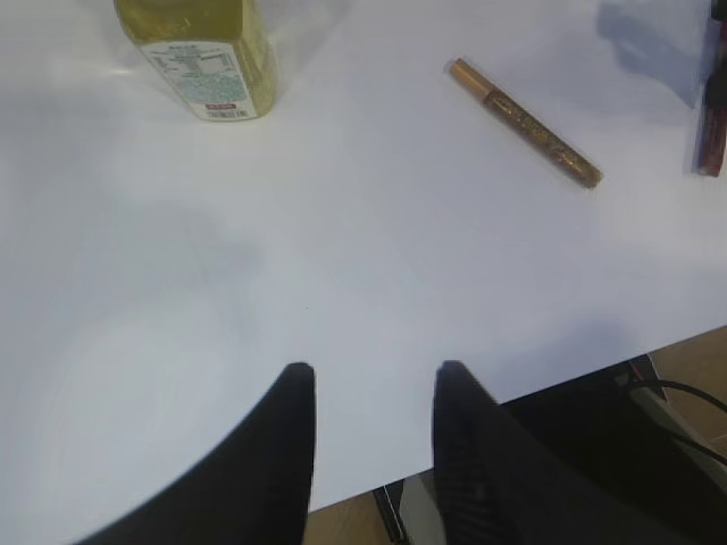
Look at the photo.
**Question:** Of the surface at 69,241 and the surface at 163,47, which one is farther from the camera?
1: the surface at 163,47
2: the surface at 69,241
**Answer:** 2

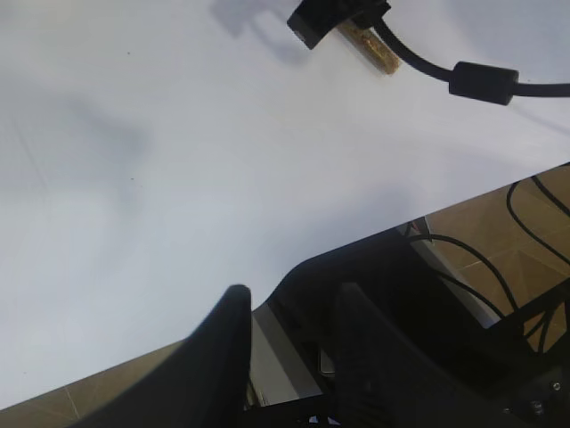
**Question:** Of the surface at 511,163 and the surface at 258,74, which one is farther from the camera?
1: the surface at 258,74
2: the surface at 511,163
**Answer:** 2

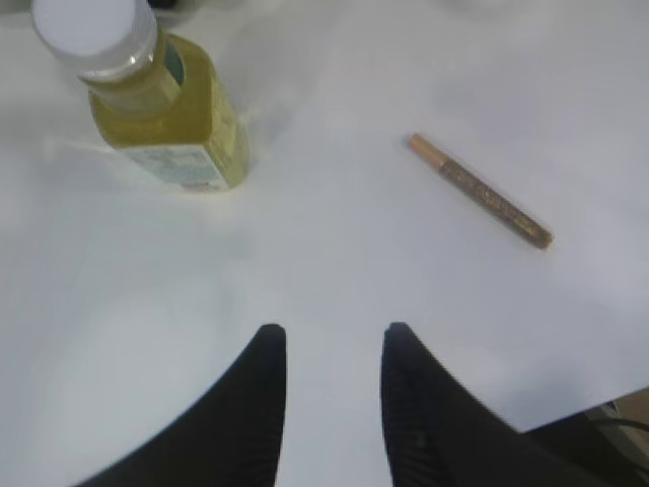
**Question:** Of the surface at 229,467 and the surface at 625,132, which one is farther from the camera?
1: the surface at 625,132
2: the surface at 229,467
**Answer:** 1

